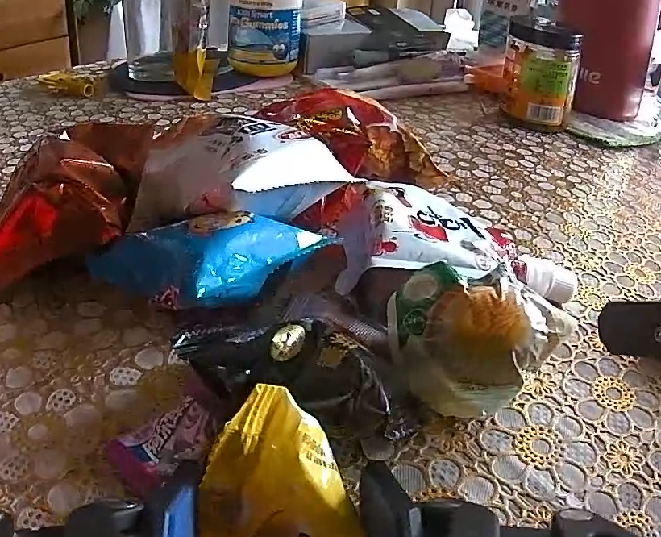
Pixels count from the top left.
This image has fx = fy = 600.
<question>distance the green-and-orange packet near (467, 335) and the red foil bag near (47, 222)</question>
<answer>about 16.6 centimetres</answer>
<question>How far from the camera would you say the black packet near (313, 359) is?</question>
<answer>about 17.3 centimetres</answer>
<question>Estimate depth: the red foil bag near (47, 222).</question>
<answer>about 22.4 centimetres</answer>
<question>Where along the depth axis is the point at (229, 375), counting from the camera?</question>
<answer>about 16.7 centimetres</answer>
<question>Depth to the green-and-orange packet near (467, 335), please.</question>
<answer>about 19.5 centimetres</answer>
